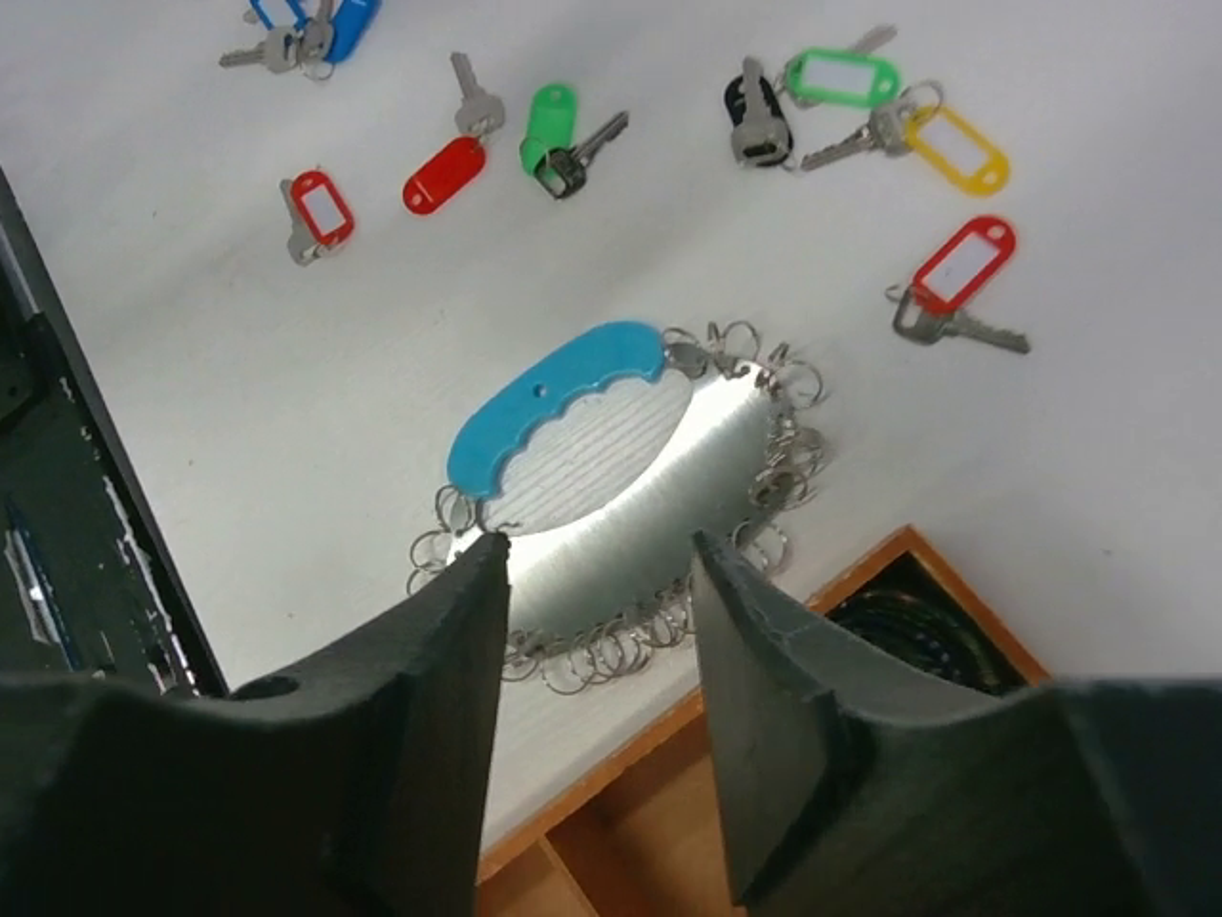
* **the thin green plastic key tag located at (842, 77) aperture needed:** 2.4 cm
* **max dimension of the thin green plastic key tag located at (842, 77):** 4.9 cm
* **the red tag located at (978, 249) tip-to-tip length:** 4.7 cm
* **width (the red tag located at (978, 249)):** 2.3 cm
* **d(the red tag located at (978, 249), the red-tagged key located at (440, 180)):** 25.1 cm
